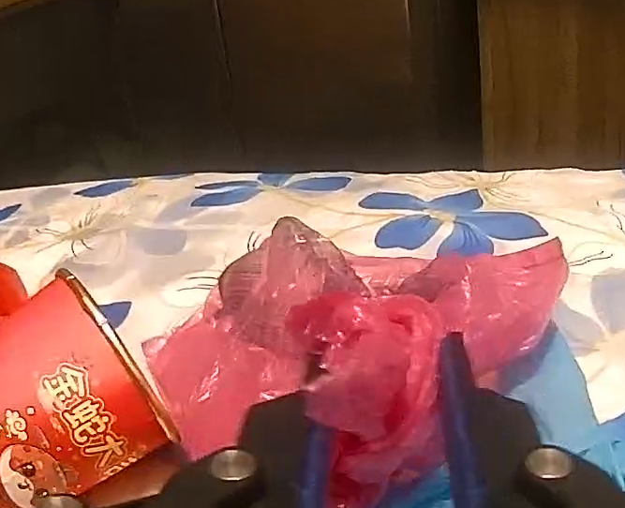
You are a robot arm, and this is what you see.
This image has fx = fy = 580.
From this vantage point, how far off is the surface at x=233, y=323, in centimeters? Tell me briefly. The distance from the camera to the surface at x=233, y=323 is 15.1 centimeters.
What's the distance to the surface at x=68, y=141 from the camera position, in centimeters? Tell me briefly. In camera coordinates, the surface at x=68, y=141 has a depth of 118.0 centimeters.
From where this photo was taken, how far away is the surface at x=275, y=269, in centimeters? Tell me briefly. In camera coordinates, the surface at x=275, y=269 has a depth of 15.2 centimeters.
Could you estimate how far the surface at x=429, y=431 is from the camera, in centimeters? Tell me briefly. The surface at x=429, y=431 sits 11.5 centimeters from the camera.
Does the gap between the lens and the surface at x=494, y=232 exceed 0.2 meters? yes
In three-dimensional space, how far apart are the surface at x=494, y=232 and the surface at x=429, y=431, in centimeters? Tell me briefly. The distance from the surface at x=494, y=232 to the surface at x=429, y=431 is 19.3 centimeters.
